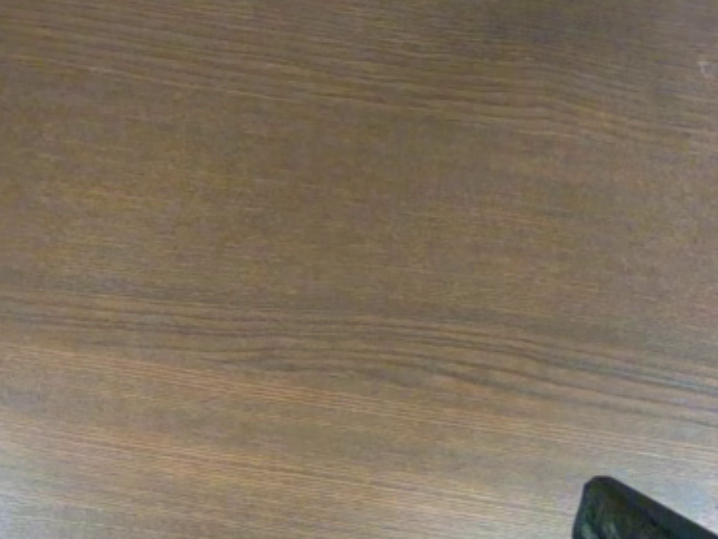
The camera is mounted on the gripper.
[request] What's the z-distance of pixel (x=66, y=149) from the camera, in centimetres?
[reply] 38.5 centimetres
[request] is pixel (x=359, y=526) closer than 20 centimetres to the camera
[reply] no
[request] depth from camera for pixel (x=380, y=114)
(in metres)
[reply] 0.404 metres
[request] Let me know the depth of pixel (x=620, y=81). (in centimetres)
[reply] 41.9 centimetres
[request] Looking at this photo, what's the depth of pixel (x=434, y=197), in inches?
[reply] 15.9 inches
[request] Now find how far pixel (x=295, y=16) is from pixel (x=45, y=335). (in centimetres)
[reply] 26.0 centimetres
